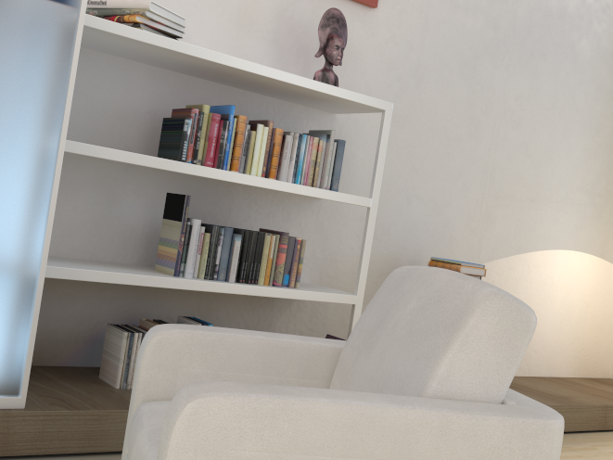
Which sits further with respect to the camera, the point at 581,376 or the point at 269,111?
the point at 581,376

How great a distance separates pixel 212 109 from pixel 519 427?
2.24m

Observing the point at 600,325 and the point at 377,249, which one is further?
the point at 600,325

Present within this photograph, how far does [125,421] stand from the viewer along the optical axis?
299cm

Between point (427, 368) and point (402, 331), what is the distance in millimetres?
213

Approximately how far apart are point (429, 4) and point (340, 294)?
1.81 meters

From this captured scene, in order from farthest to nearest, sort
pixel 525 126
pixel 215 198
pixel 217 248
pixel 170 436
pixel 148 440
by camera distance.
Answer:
pixel 525 126
pixel 215 198
pixel 217 248
pixel 148 440
pixel 170 436

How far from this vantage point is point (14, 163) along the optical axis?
2720 mm

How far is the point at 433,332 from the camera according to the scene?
1969mm

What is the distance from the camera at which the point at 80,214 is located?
11.7ft

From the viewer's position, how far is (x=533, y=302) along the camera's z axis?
532cm

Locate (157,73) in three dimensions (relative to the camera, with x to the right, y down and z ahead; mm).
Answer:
(-663, -695, 3695)

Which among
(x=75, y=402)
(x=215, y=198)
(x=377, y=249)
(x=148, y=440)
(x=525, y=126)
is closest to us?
(x=148, y=440)

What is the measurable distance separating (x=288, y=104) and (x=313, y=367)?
1.95m

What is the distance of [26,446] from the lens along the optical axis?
2.80m

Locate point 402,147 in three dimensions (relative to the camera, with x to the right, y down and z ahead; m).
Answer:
(0.54, -0.46, 4.55)

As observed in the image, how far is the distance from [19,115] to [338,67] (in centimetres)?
195

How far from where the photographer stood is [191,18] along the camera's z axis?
3764 millimetres

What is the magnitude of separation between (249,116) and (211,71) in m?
0.44

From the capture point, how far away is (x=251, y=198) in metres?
4.03

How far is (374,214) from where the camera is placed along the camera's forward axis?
153 inches

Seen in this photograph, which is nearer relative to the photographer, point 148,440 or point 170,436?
point 170,436

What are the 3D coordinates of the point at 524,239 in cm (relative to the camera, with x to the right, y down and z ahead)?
(140, 6, 521)
